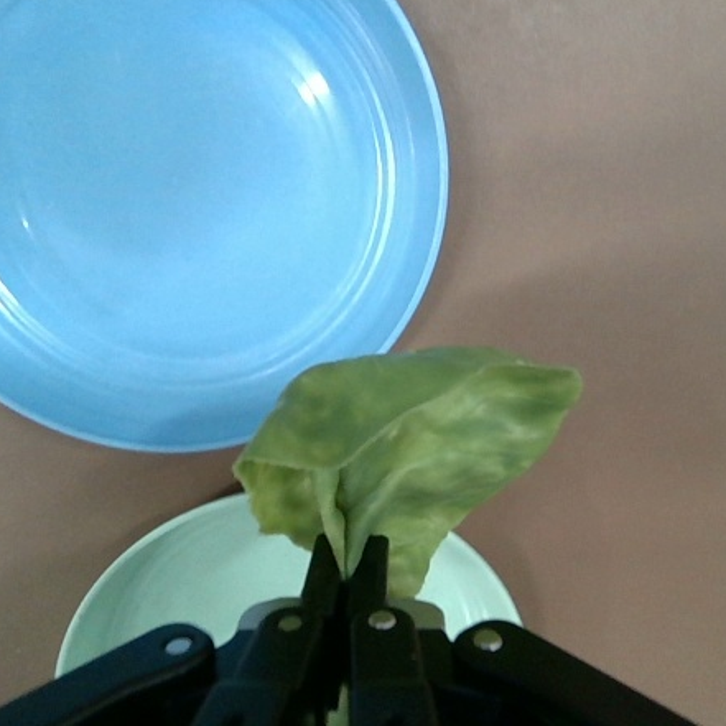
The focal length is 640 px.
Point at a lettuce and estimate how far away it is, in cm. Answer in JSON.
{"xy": [407, 450], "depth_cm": 15.3}
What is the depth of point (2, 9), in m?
0.216
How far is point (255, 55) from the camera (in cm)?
22.7
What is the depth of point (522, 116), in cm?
24.8
